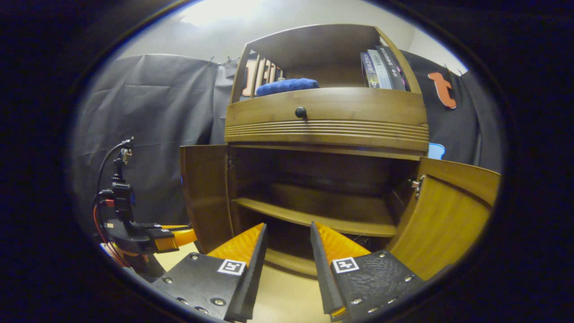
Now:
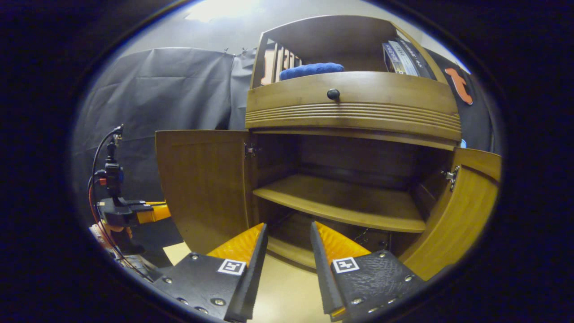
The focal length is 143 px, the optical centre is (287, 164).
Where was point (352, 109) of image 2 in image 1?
[318, 126]
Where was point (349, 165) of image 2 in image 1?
[325, 173]
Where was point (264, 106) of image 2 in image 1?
[241, 122]
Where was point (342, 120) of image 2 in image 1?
[309, 136]
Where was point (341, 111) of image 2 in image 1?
[308, 127]
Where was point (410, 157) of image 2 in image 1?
[384, 164]
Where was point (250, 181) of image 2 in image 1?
[230, 191]
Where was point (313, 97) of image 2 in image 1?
[284, 115]
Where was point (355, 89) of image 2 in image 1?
[322, 106]
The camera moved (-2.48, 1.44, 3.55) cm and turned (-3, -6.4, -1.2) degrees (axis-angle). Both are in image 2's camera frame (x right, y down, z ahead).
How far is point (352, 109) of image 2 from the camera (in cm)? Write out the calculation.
Match in image 1: (318, 126)
Lens distortion: too large to triangulate
Estimated depth ≈ 23.0 cm
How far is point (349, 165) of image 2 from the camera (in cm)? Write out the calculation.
Match in image 1: (325, 173)
Lens distortion: small
Corrected for the turn = (325, 173) rotated by (3, 6.4, 1.2) degrees = (342, 167)
Parallax in x = 342 - 349 = -7 px, too small to triangulate
Estimated depth ≈ 55.0 cm
